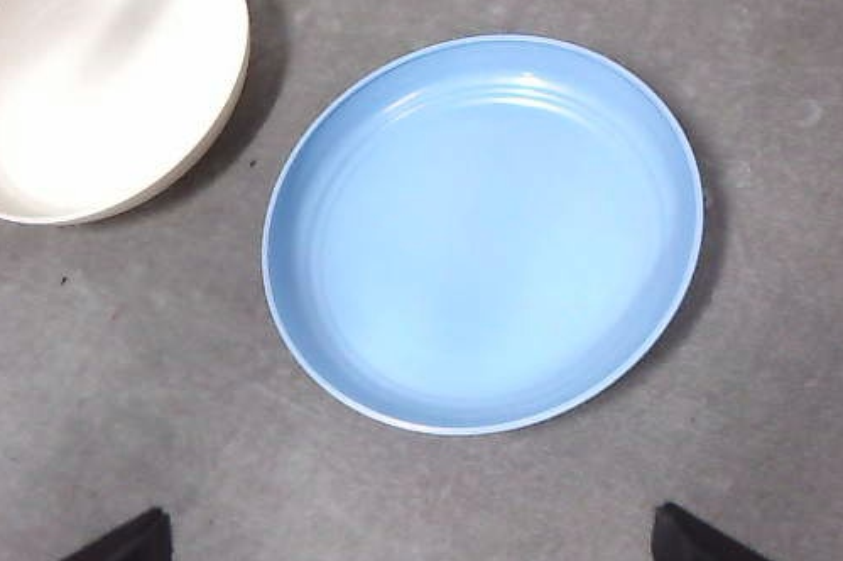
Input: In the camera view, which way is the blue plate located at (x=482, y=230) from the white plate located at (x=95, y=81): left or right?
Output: right
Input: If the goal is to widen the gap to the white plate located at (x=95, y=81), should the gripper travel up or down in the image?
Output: down
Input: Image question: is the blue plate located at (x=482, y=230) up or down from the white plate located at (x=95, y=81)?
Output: down
